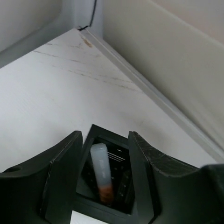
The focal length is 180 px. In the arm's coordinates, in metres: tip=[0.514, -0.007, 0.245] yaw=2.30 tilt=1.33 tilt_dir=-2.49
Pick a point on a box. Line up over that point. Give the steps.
Box: at (106, 211)
Where the gripper would land: (74, 170)
Error right in the image ≈ 0.028 m
Error up in the image ≈ -0.062 m
Image right, in the arm's axes = (cos(yaw), sin(yaw)) = (cos(2.30), sin(2.30)) = (-0.666, 0.746)
Image up, in the arm's axes = (-sin(yaw), cos(yaw)) = (-0.746, -0.666)
Move = error right × image right + error up × image up = 0.028 × (-0.666, 0.746) + (-0.062) × (-0.746, -0.666) = (0.028, 0.062) m
New position = tip + move = (0.514, -0.007) + (0.028, 0.062) = (0.542, 0.055) m
Distance to move = √(0.028² + 0.062²) = 0.068 m
Lined up to begin with (within 0.02 m)? 0.068 ≥ 0.02, so no
